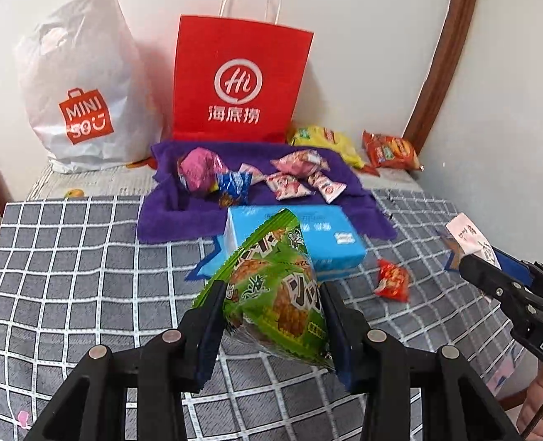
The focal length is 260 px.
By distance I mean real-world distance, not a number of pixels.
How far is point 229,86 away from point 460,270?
429 mm

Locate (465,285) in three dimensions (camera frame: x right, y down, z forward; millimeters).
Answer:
(339, 112, 341)

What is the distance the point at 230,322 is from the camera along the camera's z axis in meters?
0.101

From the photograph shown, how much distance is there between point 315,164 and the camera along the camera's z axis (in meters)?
0.425

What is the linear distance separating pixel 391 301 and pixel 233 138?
1.289 feet

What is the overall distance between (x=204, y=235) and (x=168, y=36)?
15.84 inches

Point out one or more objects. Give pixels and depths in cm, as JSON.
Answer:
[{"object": "green snack packet", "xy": [278, 291], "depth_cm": 9.7}]

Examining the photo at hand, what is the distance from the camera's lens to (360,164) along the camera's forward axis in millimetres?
566

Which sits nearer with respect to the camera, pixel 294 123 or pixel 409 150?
pixel 294 123

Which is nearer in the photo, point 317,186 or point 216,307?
point 216,307

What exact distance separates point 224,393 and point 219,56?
1.513 feet

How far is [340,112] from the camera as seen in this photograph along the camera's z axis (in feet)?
2.022

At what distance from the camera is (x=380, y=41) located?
488mm

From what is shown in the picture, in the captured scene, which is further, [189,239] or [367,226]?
[367,226]

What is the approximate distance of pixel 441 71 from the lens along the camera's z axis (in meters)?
0.537

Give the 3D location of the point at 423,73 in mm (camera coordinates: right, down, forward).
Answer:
(458, -444, 577)

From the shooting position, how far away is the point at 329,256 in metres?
0.277

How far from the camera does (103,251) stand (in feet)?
0.884
